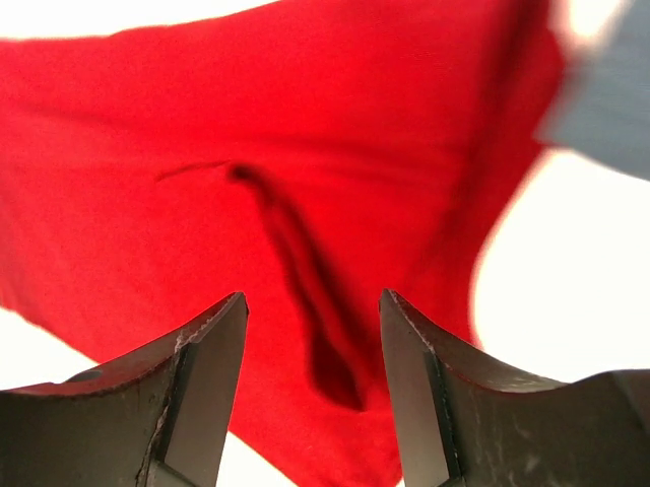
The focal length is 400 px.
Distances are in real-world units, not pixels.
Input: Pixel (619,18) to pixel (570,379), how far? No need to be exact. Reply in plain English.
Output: The vector from pixel (619,18) to pixel (570,379) has a length of 159 mm.
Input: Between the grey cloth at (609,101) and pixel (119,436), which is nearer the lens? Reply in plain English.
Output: Comparing how far pixel (119,436) and the grey cloth at (609,101) are from the camera, the nearer is pixel (119,436).
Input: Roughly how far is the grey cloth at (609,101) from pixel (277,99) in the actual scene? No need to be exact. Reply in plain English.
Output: The grey cloth at (609,101) and pixel (277,99) sit about 154 mm from each other.
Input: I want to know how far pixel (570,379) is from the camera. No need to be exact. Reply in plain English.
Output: The camera's distance to pixel (570,379) comes out to 199 mm.
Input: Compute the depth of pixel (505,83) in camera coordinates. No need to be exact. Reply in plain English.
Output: Seen from the camera, pixel (505,83) lies at a depth of 161 mm.
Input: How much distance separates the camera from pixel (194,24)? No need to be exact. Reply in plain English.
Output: The estimated depth of pixel (194,24) from the camera is 235 mm.
